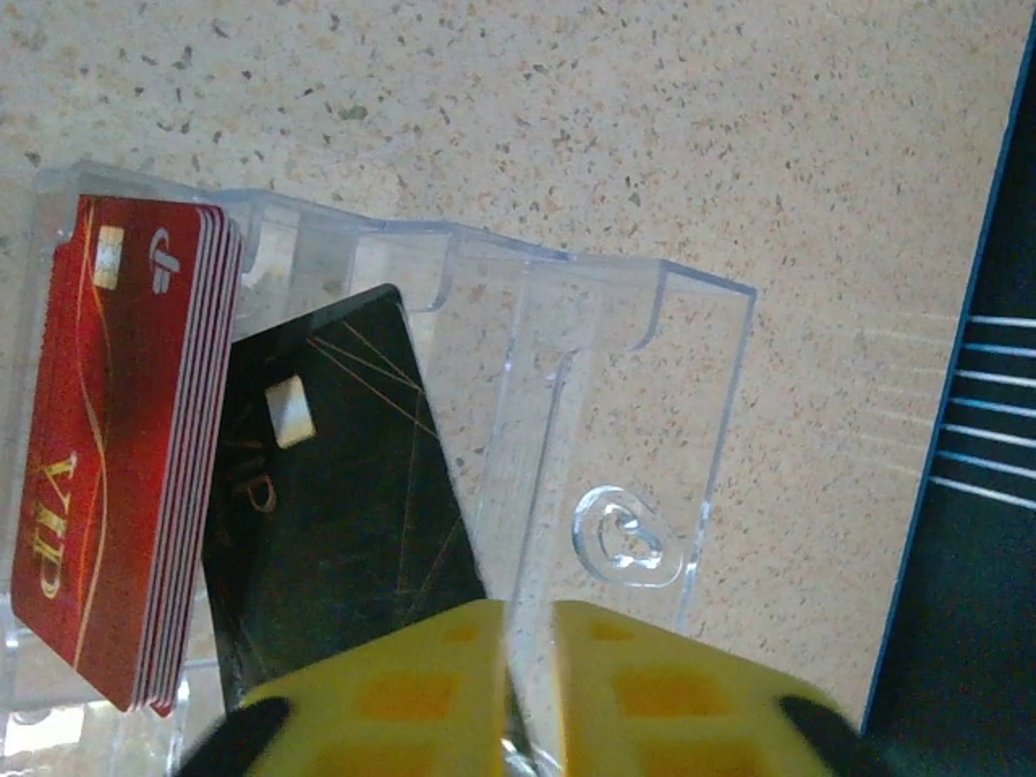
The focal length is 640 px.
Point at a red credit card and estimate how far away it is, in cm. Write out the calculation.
Position in the image: (127, 335)
Edges: (89, 681), (154, 201)
Apparent span = sqrt((154 - 89)**2 + (681 - 201)**2) = 484 px
True span ~ 8.3 cm
Depth = focal length * true span / apparent span = 640 * 8.3 / 484 = 11.0 cm
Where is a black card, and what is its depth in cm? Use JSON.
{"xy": [335, 538], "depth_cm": 10.5}
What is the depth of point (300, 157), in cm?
15.5
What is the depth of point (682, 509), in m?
0.267
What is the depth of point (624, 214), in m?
0.218
